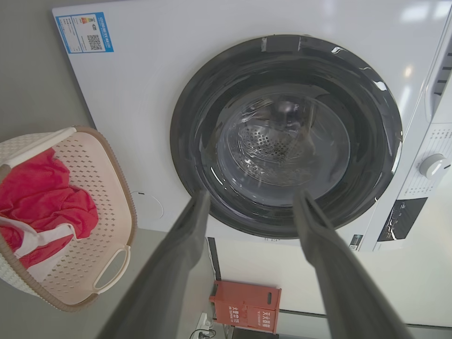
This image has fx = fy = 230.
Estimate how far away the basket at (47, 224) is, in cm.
39.3
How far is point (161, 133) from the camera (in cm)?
55.6
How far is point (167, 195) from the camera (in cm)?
67.2
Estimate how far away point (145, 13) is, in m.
0.42
